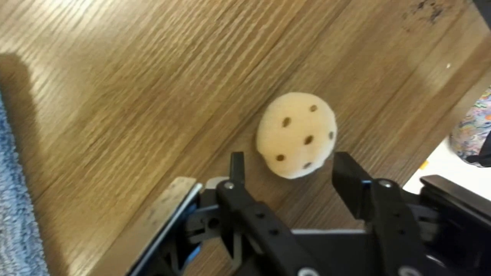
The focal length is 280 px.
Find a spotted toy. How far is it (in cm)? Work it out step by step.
Location: (297, 133)
Opposite edges: (273, 172), (319, 97)
Size in the image = √((319 - 273)² + (172 - 97)²) = 88 px
True size ≈ 5.5 cm
Depth = focal length × true size / size in the image = 280 × 5.5 / 88 = 17.5 cm
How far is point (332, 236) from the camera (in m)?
0.094
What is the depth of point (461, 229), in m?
0.108
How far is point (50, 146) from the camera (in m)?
0.162
